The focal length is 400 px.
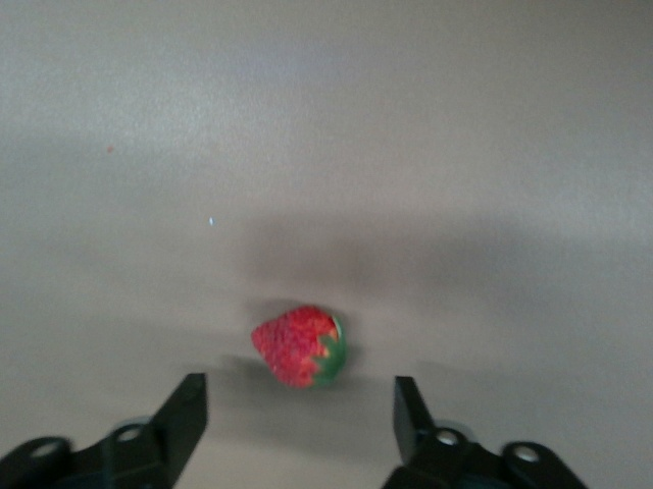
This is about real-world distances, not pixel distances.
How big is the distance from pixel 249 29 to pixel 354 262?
100mm

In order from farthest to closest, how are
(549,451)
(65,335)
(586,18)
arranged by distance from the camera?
1. (65,335)
2. (586,18)
3. (549,451)

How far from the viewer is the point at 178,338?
171mm

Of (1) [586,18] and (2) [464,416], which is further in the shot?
(2) [464,416]

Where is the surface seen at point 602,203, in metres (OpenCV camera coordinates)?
(0.112, -0.018, 0.160)

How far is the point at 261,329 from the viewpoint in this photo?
0.539ft

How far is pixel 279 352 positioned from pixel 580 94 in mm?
155

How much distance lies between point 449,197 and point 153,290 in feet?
0.426

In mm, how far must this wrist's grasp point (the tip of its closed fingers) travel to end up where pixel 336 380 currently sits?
17

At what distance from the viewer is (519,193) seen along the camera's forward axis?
0.523ft

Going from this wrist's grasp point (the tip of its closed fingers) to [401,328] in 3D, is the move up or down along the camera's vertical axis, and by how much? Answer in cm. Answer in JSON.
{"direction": "up", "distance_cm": 2.4}

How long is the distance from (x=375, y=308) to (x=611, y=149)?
0.114m

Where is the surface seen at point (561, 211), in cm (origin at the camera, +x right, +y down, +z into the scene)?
(9.5, -1.4, 16.0)

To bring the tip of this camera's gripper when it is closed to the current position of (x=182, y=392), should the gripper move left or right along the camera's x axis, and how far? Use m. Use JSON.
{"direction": "left", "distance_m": 0.040}

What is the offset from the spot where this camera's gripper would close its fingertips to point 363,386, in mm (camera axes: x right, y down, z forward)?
(26, 2, 9)

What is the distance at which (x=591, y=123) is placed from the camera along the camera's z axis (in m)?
0.155

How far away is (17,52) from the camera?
0.153 meters

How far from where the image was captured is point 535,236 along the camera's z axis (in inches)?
6.38

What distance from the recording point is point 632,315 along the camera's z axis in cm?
16.7

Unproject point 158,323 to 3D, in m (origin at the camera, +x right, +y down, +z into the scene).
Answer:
(-0.074, 0.033, 0.170)

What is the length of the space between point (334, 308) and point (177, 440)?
7.5 cm

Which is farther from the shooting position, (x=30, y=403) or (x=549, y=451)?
(x=30, y=403)

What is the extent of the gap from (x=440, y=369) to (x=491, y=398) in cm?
2.7

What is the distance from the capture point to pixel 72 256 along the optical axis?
6.51 inches

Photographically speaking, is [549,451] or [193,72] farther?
[193,72]

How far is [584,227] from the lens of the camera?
0.529ft

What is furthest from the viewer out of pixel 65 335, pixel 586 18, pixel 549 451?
pixel 65 335
